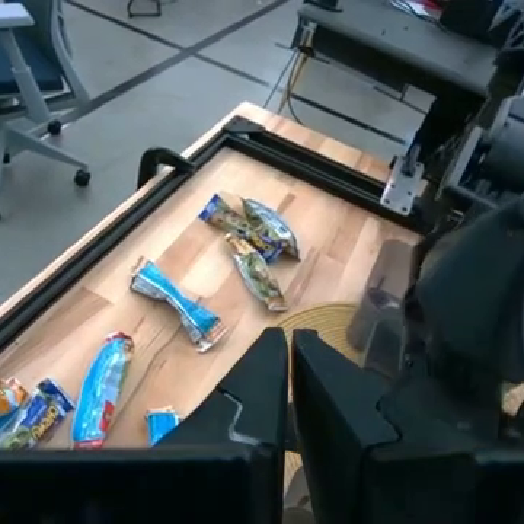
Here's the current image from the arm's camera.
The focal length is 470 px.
1. left/right + up/down from the gripper axis to the wrapper near x=101, y=387
Give it in cm. No need to be exact.
Left by 15 centimeters; down by 20 centimeters
